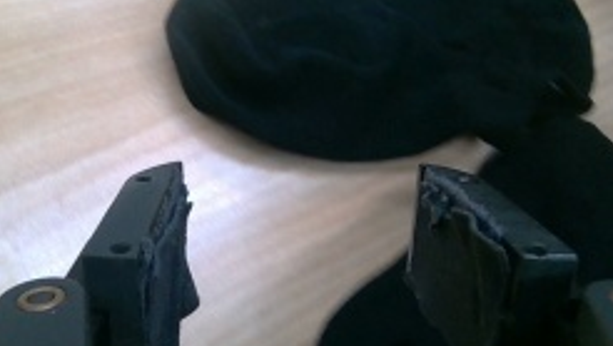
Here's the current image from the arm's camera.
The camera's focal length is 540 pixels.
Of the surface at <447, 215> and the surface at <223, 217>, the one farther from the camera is the surface at <223, 217>.
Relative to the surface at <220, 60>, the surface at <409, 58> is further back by 0.032 meters.
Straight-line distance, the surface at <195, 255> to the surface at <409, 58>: 0.109 meters.
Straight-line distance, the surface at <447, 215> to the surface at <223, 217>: 0.083 meters.
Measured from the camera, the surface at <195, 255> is 0.152 meters away.
